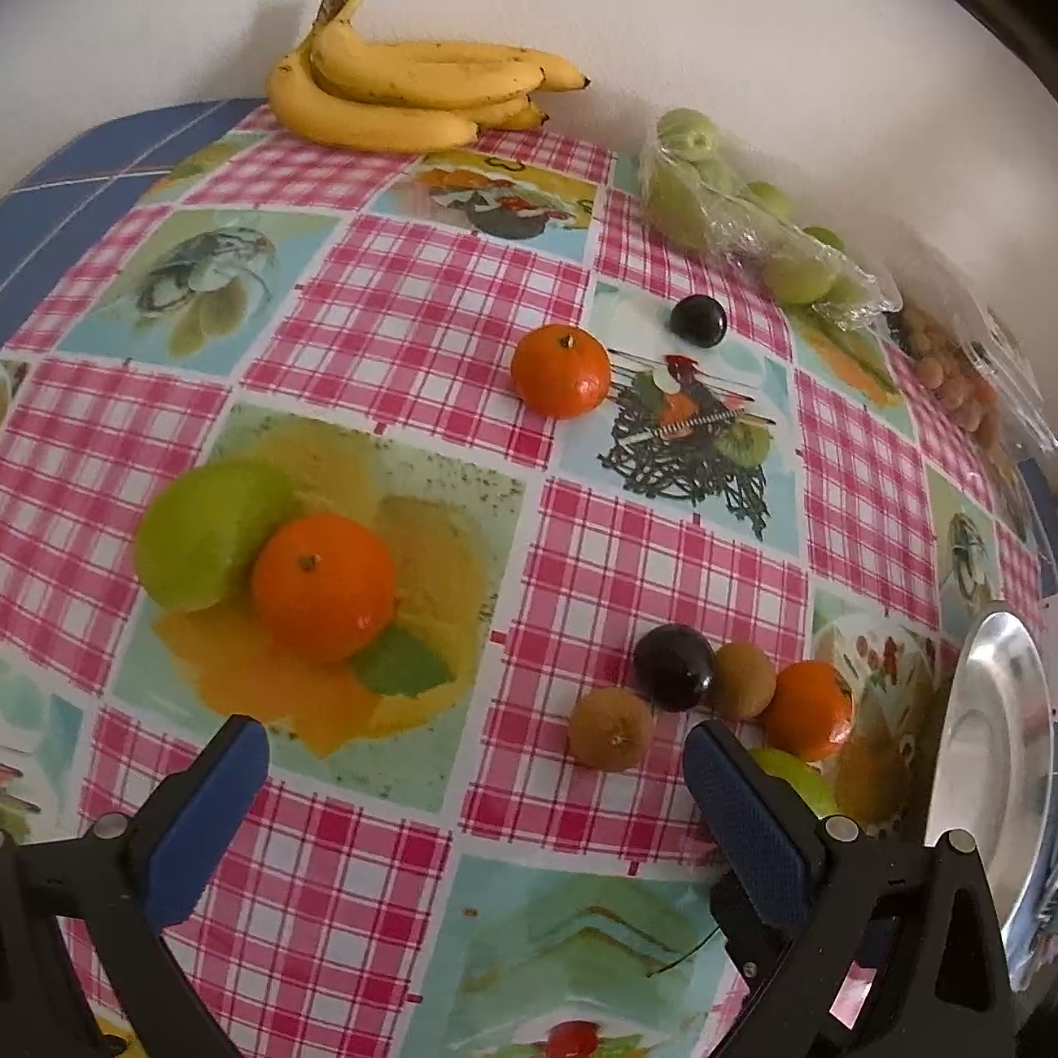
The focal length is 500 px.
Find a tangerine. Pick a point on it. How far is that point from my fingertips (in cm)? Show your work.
Where the fingertips would meet: at (470, 702), depth ≈ 13.1 cm
Tangerine: at (325, 574), depth ≈ 12.2 cm
Forward = object depth - fingertip depth = 12.2 - 13.1 = -0.9 cm
Right of the fingertips ≈ -3.7 cm
Down from the fingertips ≈ -3.4 cm
Distance = √(forward² + right² + down²) = √((-0.9)² + (-3.7)² + (-3.4)²) = 5.1 cm
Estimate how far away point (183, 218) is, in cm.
19.9
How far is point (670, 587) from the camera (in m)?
0.17
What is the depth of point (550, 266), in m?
0.21
